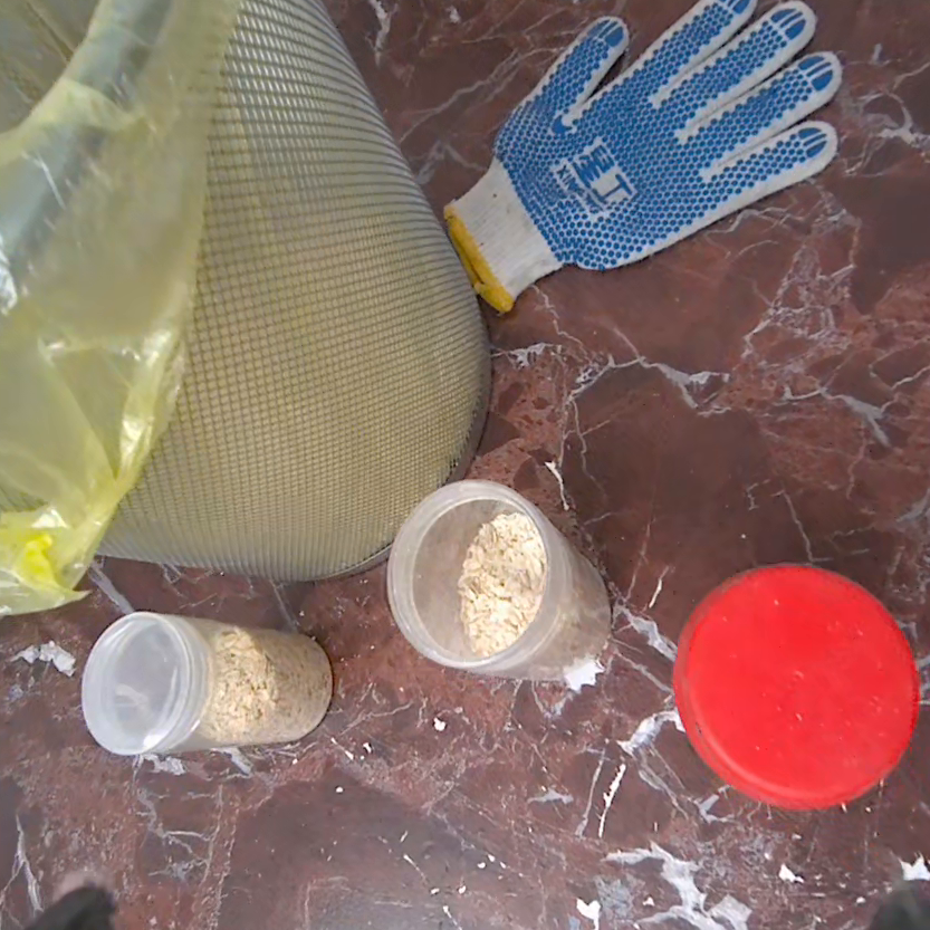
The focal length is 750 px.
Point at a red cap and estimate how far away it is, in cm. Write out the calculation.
Pixel: (794, 671)
Edges: (701, 755), (890, 618)
Apparent span = √((890 - 701)² + (755 - 618)²) = 233 px
Real span ≈ 6.6 cm
Depth = focal length × real span / apparent span = 750 × 6.6 / 233 = 21.2 cm
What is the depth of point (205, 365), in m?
0.234
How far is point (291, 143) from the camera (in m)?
0.225
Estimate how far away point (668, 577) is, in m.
0.369
